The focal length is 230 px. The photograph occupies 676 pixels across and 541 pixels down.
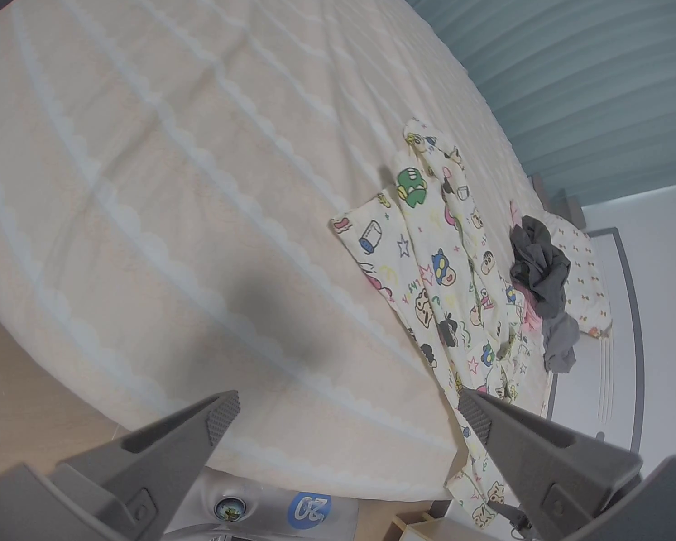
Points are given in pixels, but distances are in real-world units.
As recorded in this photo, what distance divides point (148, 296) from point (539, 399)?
3.771 feet

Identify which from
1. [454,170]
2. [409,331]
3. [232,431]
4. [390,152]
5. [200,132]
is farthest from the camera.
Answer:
[454,170]

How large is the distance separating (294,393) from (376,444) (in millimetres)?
123

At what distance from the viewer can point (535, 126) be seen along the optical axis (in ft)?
3.261

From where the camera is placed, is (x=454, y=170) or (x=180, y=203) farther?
(x=454, y=170)

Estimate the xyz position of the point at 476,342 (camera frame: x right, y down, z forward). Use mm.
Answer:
(230, 120, 345)

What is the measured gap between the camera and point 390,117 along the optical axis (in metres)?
0.331

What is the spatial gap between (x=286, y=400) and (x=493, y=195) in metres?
0.677

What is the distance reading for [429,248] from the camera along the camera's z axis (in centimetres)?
30.4

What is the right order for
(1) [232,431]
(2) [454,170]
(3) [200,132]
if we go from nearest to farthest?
1. (1) [232,431]
2. (3) [200,132]
3. (2) [454,170]

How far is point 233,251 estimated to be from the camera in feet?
0.573

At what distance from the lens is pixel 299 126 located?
0.229 meters

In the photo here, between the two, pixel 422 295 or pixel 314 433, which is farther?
pixel 422 295

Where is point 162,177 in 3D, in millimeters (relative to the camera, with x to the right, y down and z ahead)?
(-135, -72, 150)

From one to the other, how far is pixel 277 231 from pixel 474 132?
724 mm

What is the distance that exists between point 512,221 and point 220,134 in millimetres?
784

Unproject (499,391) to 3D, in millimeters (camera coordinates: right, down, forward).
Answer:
(319, 238, 370)

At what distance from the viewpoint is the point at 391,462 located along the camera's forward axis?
0.225 meters

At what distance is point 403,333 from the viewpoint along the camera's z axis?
0.262 metres

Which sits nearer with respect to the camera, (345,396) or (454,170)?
(345,396)

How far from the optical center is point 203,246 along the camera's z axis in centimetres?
16.2

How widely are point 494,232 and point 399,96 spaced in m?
0.378

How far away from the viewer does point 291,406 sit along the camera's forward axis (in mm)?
178
